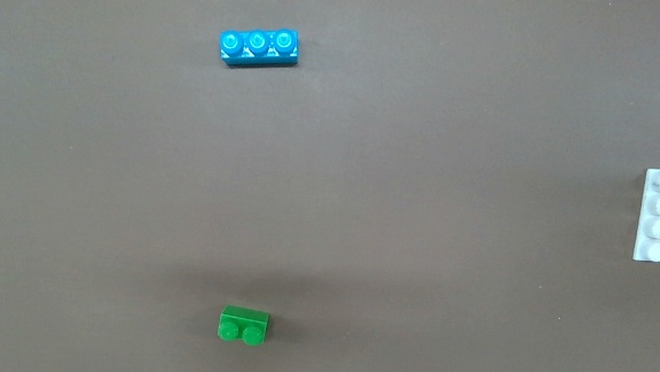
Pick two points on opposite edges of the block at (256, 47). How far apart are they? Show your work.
Physical span ~ 9.2 cm
Opposite edges: (220, 48), (297, 46)
Span in the image = sqrt((297 - 220)**2 + (48 - 46)**2) = 77 px
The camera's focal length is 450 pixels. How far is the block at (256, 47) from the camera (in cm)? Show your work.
Depth = focal length * physical span / span in the image = 450 * 9.2 / 77 = 53.8 cm
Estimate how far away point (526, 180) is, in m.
0.601
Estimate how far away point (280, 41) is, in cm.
52.9
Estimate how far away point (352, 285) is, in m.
0.622
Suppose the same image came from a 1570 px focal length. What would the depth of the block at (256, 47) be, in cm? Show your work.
Depth = focal length * physical span / span in the image = 1570 * 9.2 / 77 = 187.6 cm
